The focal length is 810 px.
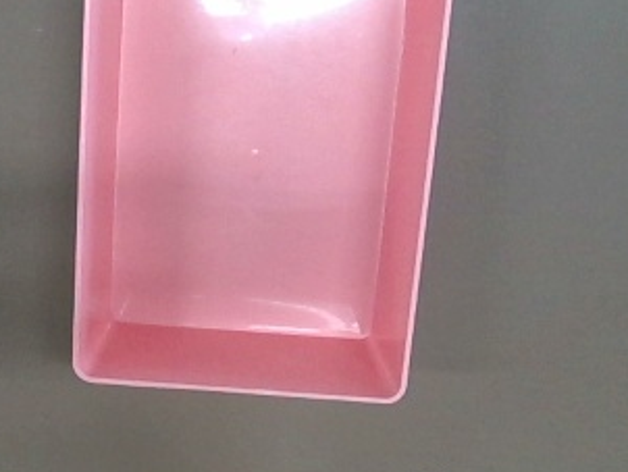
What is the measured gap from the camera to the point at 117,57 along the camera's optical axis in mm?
602

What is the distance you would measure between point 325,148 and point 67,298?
24.6 cm

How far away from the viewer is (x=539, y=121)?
2.135ft

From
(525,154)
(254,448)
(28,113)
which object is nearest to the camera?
(28,113)

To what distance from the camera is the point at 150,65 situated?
2.018 feet

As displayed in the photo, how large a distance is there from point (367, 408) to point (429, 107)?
27.8 centimetres

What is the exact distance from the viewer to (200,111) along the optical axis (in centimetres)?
62.7

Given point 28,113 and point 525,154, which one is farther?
point 525,154

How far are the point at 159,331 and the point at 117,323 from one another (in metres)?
0.036

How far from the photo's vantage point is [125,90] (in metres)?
0.618

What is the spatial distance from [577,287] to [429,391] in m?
0.148

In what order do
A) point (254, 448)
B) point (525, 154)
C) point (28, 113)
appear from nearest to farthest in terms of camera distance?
point (28, 113)
point (525, 154)
point (254, 448)

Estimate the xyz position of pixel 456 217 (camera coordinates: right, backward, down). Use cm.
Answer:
(11.2, -66.5, -1.6)

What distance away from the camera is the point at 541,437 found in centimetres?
72.0

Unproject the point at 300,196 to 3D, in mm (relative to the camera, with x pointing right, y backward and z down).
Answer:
(-12, -650, -32)

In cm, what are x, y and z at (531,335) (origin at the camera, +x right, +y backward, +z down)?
(17.8, -69.5, 8.2)

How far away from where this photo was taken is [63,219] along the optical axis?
2.096 ft

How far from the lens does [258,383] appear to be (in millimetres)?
592

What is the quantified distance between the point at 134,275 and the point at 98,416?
0.431 feet

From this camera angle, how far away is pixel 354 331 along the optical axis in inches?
26.85

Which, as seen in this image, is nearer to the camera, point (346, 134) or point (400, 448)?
point (346, 134)

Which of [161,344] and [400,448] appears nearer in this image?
[161,344]

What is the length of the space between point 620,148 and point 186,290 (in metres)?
0.365
